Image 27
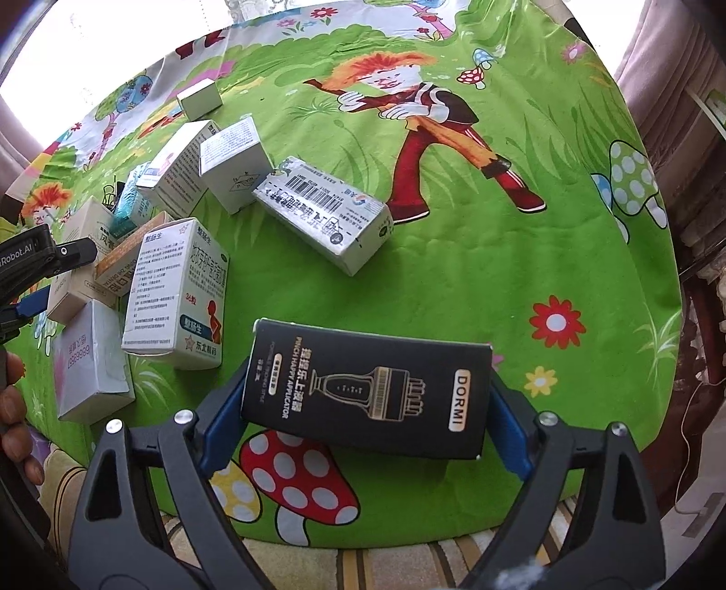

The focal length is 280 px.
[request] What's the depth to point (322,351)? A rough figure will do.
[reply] 92 millimeters.
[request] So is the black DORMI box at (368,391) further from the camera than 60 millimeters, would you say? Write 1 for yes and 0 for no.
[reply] 1
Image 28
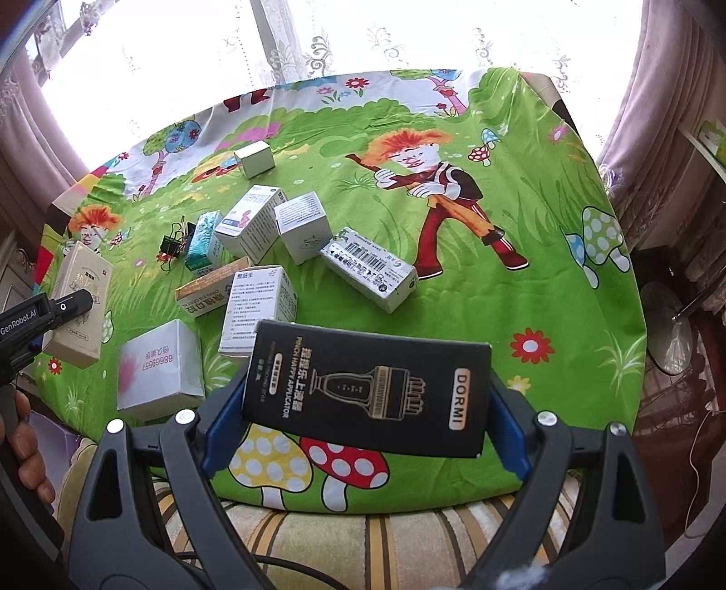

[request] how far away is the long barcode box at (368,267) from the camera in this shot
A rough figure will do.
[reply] 201 millimeters.
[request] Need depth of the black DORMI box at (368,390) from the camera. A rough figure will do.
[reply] 83 millimeters.
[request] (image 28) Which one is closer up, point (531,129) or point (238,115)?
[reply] Point (531,129).
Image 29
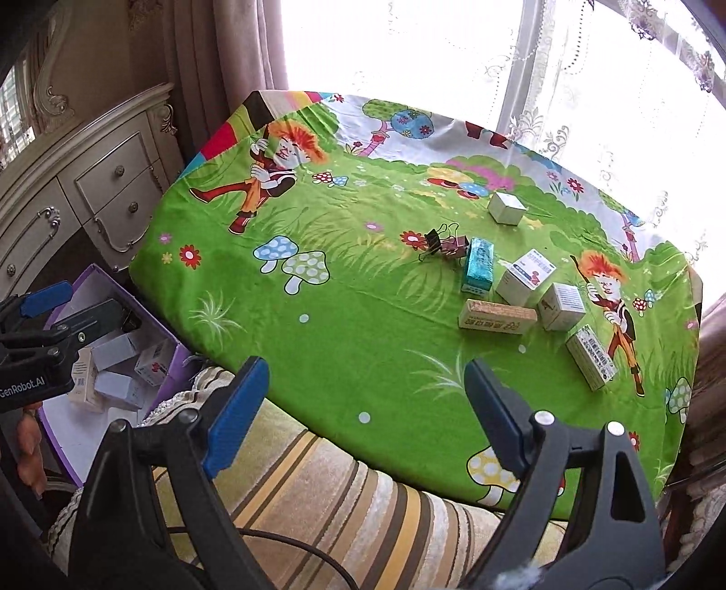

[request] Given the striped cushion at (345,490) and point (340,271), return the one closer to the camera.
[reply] The striped cushion at (345,490).
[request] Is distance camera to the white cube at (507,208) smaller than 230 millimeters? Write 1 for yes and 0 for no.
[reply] 0
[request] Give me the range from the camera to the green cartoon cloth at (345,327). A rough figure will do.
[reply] 268 millimeters.
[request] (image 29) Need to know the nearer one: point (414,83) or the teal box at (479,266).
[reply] The teal box at (479,266).
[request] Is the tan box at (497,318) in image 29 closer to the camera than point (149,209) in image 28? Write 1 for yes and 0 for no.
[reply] 1
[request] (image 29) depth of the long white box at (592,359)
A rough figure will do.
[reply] 223 millimeters.
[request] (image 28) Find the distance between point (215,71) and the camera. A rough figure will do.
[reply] 435 millimeters.
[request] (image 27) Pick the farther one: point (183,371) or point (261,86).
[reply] Point (261,86).
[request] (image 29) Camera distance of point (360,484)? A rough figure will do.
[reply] 150 millimeters.
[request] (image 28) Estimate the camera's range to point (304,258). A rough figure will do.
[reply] 242 millimeters.
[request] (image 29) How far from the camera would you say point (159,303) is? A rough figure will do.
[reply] 265 millimeters.
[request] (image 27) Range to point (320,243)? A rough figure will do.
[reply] 121 millimeters.
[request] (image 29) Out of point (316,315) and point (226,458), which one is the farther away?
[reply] Point (316,315).
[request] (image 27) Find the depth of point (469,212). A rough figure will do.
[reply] 150 millimeters.
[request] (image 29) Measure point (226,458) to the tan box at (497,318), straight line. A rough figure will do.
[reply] 255 millimeters.
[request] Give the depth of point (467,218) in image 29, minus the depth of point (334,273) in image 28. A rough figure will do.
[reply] 163 millimeters.
